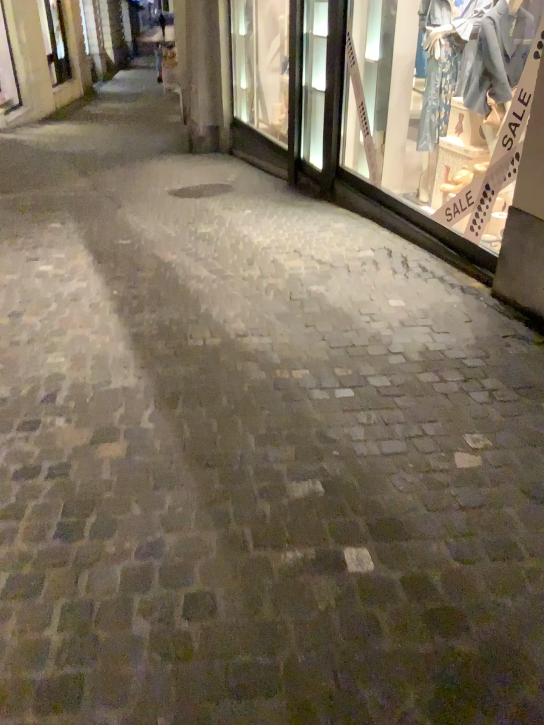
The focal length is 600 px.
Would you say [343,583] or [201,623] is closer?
[201,623]

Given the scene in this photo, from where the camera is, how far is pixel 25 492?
6.31 ft

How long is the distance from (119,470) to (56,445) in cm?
31

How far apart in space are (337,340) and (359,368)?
34 centimetres

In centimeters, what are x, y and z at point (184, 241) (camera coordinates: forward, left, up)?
(481, 69, 91)

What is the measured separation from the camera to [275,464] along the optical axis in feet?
6.67

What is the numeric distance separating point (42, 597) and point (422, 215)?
3814 mm

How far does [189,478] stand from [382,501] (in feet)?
2.04

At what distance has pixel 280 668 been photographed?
135 cm

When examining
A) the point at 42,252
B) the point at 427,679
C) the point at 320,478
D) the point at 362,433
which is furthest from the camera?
the point at 42,252

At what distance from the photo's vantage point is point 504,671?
1342 millimetres

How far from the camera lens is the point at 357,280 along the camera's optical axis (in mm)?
3848

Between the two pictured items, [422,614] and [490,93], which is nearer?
[422,614]

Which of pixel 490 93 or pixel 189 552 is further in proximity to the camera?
pixel 490 93

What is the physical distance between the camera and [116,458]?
208cm

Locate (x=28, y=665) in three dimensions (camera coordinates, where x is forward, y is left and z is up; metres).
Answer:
(1.37, 0.55, -0.71)

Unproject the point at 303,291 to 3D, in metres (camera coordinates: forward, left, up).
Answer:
(3.68, -0.20, 0.38)

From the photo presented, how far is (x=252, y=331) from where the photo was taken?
3109mm

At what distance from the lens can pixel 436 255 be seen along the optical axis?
13.9 ft

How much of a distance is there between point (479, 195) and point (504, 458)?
2.16 metres

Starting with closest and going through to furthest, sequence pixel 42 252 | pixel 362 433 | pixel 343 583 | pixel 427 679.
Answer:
pixel 427 679 → pixel 343 583 → pixel 362 433 → pixel 42 252

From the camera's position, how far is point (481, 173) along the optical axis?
3.69 meters

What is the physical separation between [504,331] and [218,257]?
215 cm
